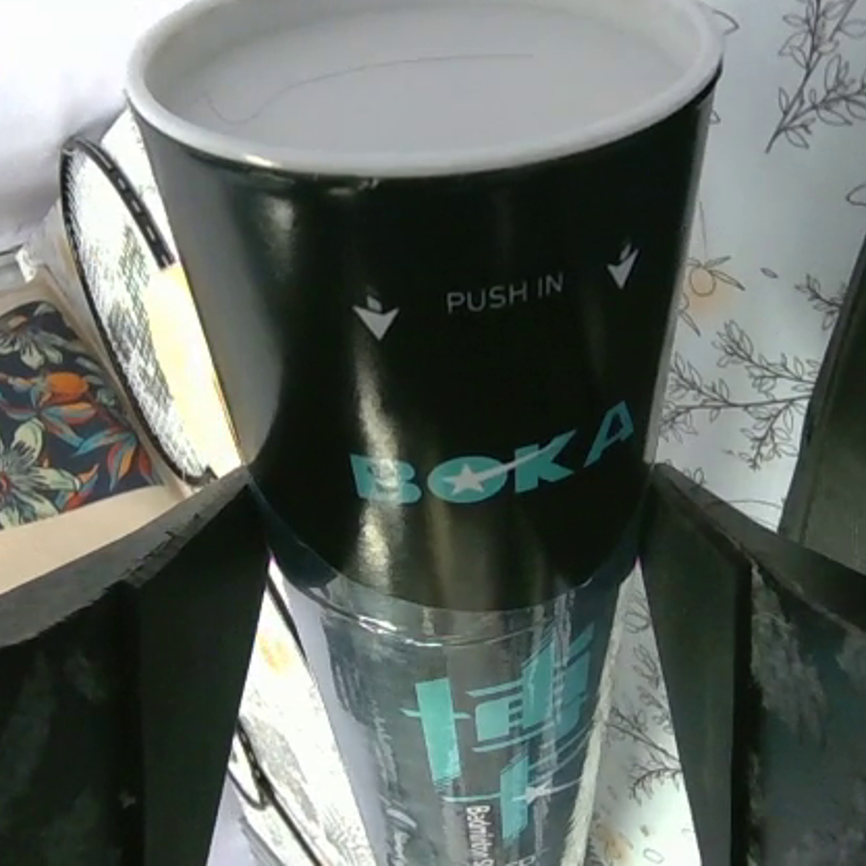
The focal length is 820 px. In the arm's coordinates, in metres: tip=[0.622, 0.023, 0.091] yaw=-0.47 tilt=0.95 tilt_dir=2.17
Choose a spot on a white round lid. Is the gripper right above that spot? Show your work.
White round lid: at (412, 65)
Going straight down, the gripper lands at: (695, 368)
Error right in the picture ~ 0.013 m (measured in the arm's xy plane; from this camera angle, the point appears left of the landing spot)
Error up in the picture ~ 0.074 m
Picture right, in the arm's axes = (cos(yaw), sin(yaw)) = (cos(-0.47), sin(-0.47)) = (0.892, -0.453)
Picture up, in the arm's axes = (-sin(yaw), cos(yaw)) = (0.453, 0.892)
Move = error right * picture right + error up * picture up = 0.013 * (0.892, -0.453) + 0.074 * (0.453, 0.892) = (0.045, 0.060) m
Target = tip + move = (0.622, 0.023) + (0.045, 0.060) = (0.667, 0.083) m
Distance to move = sqrt(0.045**2 + 0.060**2) = 0.075 m
Lined up (within 0.02 m)? 0.075 >= 0.02, so no
